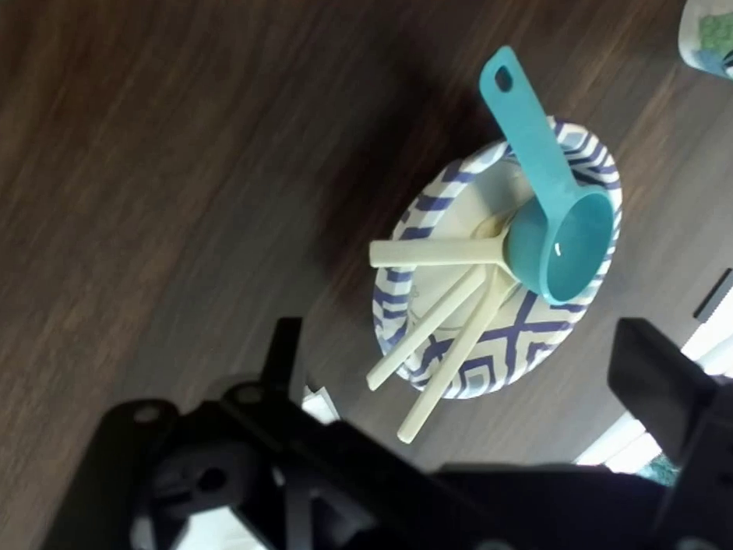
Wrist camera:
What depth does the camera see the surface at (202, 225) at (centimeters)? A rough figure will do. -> 23 cm
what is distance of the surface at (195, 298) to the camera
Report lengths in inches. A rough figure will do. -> 10 in
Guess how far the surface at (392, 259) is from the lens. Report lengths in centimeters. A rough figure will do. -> 23 cm
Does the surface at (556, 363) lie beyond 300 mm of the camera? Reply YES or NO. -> YES
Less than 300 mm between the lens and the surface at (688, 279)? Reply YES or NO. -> NO
